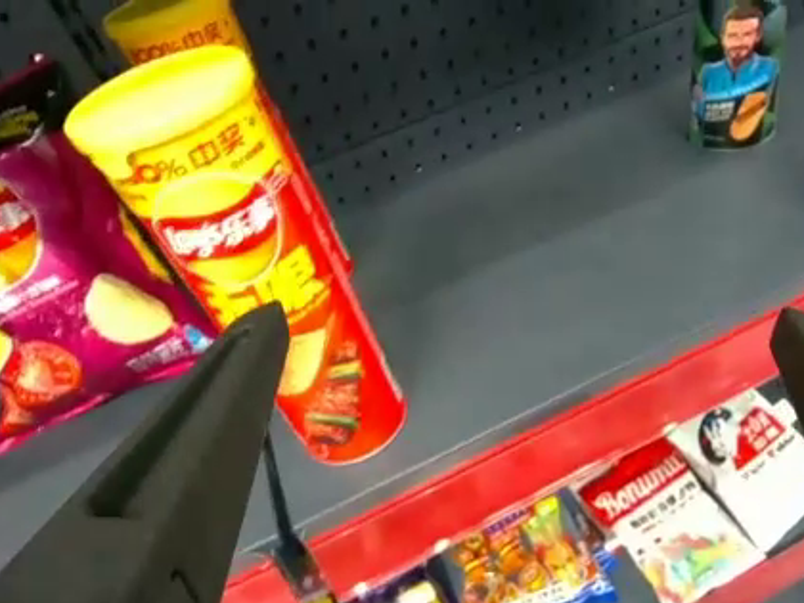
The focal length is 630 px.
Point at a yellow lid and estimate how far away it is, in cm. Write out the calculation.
Location: (154, 104)
Endpoints: (67, 137), (250, 64)
Size in pixels = sqrt((250 - 67)^2 + (137 - 64)^2) = 197 px
Actual size ≈ 6.9 cm
Depth = focal length * actual size / size in pixels = 630 * 6.9 / 197 = 22.1 cm
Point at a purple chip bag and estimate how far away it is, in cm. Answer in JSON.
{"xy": [10, 223], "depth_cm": 38.7}
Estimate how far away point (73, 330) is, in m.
0.400
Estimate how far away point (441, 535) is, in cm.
34.2
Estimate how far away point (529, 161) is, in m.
0.540
